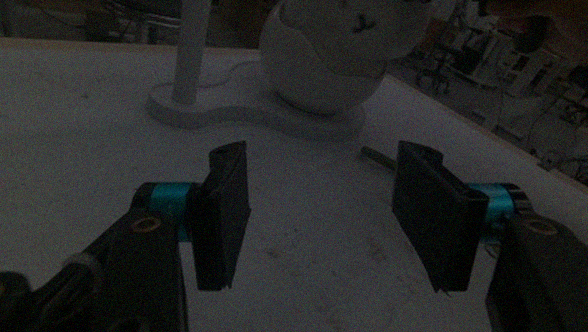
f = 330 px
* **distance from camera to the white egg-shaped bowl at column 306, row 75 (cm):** 30.3
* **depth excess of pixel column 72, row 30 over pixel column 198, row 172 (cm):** 162.2
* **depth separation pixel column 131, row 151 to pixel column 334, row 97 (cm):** 8.6
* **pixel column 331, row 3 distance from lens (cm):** 28.3
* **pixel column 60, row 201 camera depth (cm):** 18.1
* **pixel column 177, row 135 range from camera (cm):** 26.5
